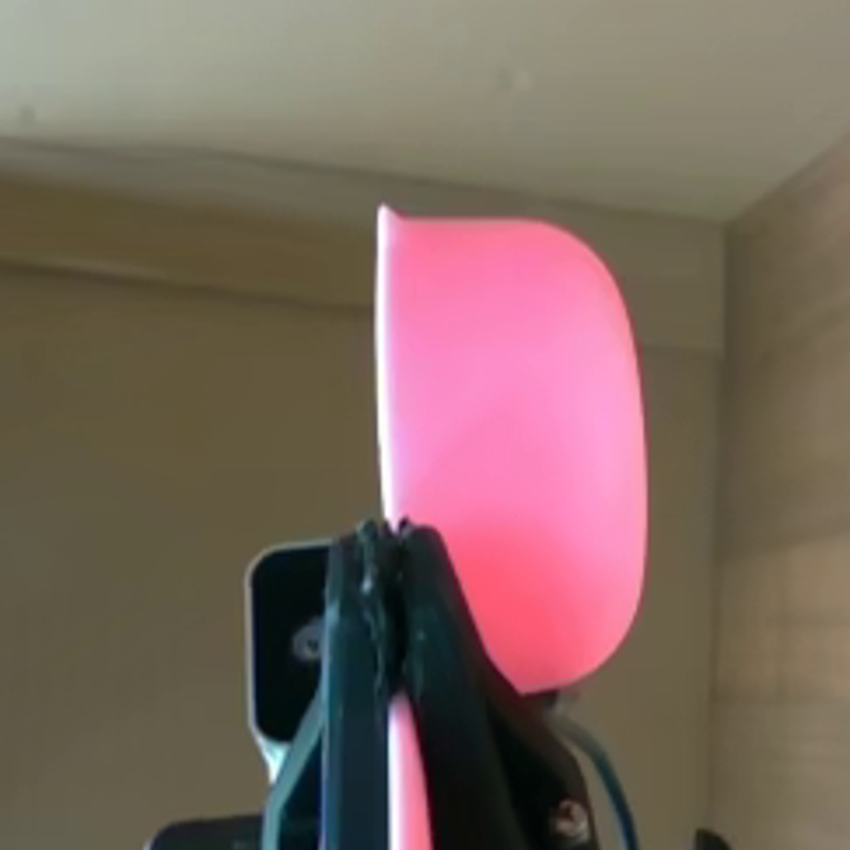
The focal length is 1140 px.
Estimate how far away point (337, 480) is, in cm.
87.2
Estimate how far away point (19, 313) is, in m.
0.834
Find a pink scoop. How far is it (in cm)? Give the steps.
Position in the image: (508, 351)
Opposite edges: (512, 222), (512, 680)
Span in pixels = 680 - 222 = 458 px
Actual span ~ 6.1 cm
Distance from the camera = focal length * actual span / span in pixels = 1140 * 6.1 / 458 = 15.2 cm
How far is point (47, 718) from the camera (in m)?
0.843
